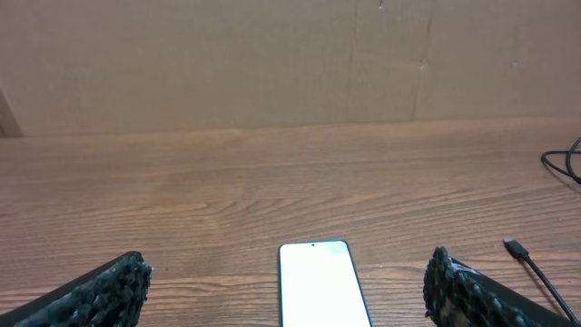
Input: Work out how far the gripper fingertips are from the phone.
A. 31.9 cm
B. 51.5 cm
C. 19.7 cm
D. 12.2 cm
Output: C
